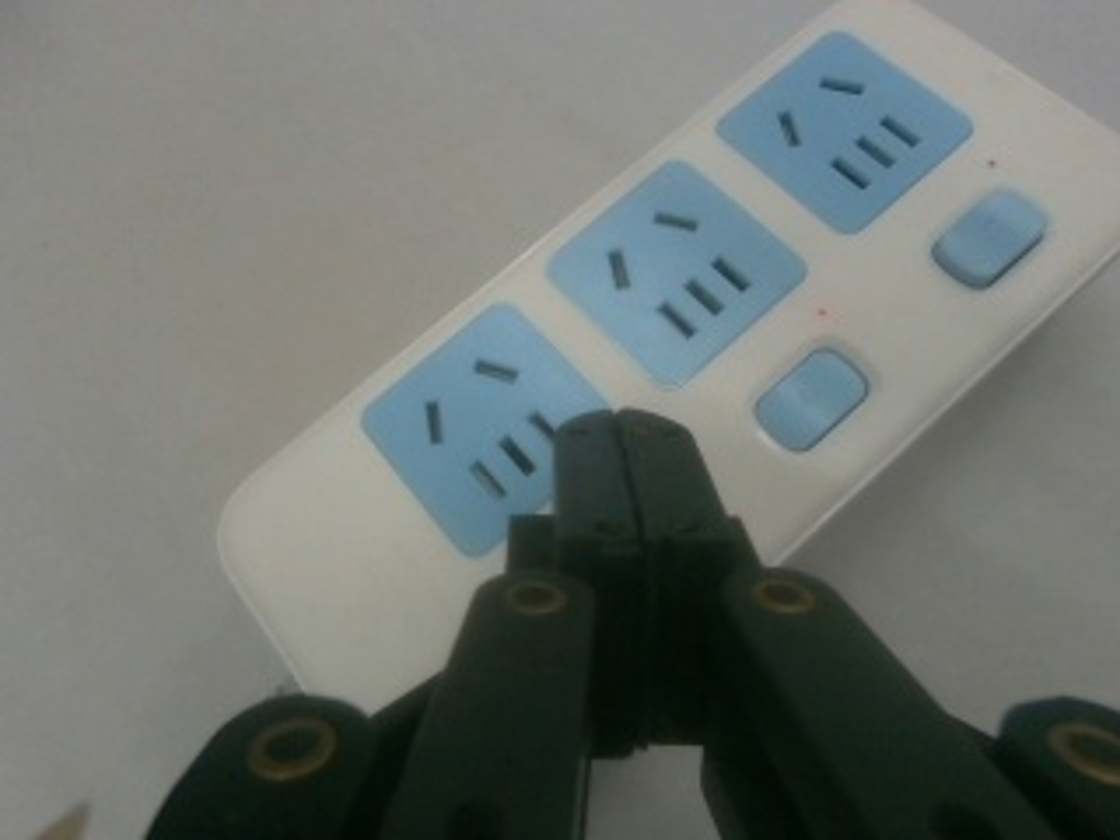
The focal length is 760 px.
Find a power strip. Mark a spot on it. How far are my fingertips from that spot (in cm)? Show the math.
Where the fingertips would meet: at (608, 464), depth ≈ 11.2 cm
Power strip: at (799, 278), depth ≈ 13.0 cm
Ahead = object depth - fingertip depth = 13.0 - 11.2 = 1.8 cm
Right of the fingertips ≈ 3.4 cm
Down from the fingertips ≈ -3.1 cm
Distance = sqrt(ahead^2 + right^2 + down^2) = sqrt(1.8^2 + 3.4^2 + (-3.1)^2) = 4.9 cm
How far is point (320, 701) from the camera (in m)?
0.061
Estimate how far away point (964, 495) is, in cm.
14.4
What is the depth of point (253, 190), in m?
0.189
